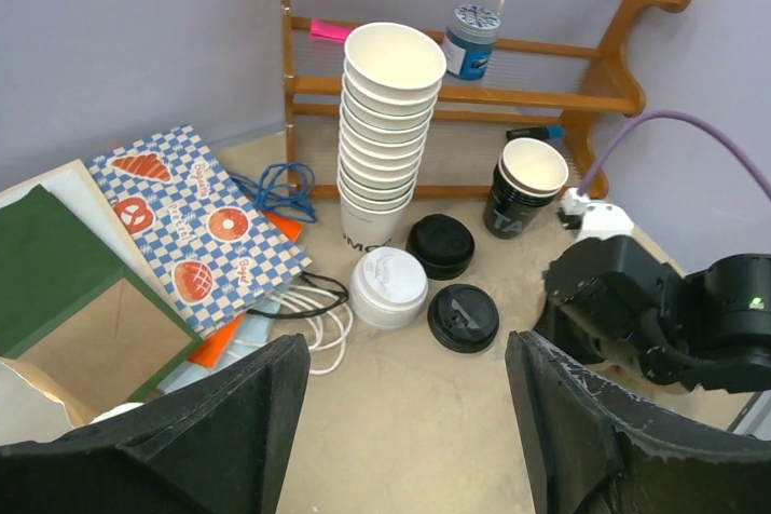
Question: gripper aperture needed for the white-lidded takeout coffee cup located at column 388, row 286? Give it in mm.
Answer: Approximately 91 mm.

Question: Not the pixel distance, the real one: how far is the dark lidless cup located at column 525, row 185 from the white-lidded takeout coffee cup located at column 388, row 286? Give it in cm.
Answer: Straight line: 20.7 cm.

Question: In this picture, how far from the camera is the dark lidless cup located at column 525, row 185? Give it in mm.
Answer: That's 568 mm.

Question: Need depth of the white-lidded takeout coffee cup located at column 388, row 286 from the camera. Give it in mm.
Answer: Around 537 mm.

